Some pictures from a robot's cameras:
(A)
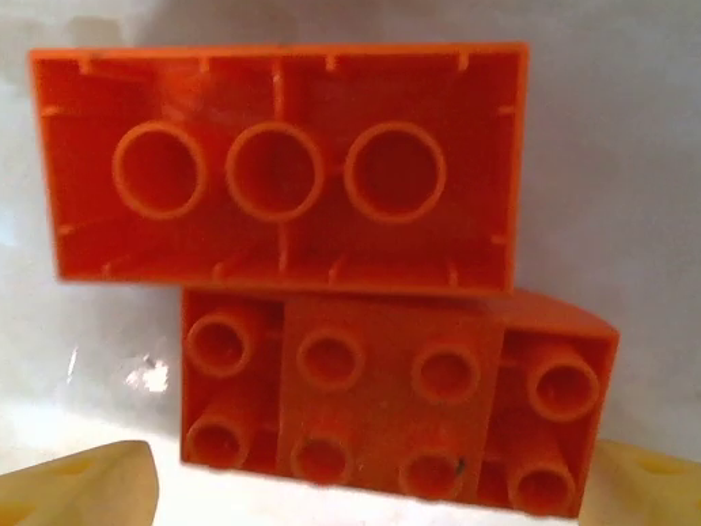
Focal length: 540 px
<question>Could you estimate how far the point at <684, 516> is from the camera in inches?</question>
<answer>2.5</answer>
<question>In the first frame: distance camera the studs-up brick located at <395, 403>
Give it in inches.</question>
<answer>3.1</answer>
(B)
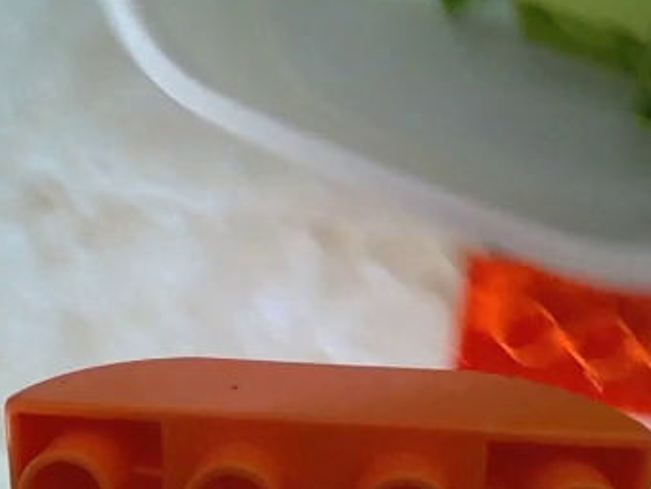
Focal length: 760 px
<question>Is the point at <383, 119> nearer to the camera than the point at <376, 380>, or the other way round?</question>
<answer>point at <376, 380></answer>
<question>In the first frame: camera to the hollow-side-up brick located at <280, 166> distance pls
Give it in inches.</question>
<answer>3.1</answer>
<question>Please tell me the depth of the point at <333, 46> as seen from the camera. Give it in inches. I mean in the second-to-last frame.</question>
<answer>2.6</answer>
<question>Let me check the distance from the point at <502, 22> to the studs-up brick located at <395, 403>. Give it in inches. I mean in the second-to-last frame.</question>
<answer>2.4</answer>
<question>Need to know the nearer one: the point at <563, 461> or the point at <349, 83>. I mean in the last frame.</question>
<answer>point at <563, 461></answer>
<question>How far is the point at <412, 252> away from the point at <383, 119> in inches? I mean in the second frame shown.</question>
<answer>1.4</answer>
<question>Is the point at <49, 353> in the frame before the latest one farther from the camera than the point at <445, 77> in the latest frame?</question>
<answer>no</answer>
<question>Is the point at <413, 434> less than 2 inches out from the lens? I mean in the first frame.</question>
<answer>no</answer>
